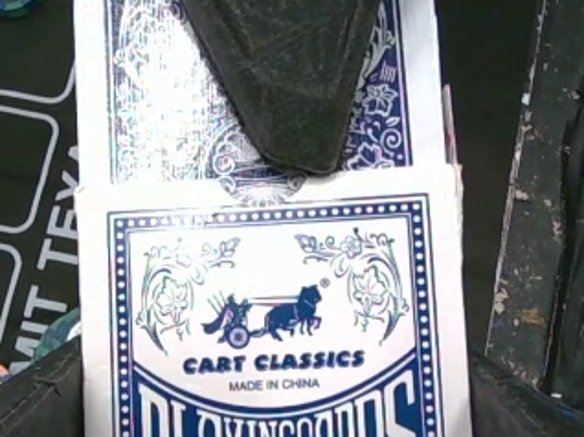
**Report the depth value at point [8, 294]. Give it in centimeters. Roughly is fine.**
39 cm.

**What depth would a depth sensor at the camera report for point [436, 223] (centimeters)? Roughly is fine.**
12 cm.

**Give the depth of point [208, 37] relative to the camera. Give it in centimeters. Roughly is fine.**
12 cm.

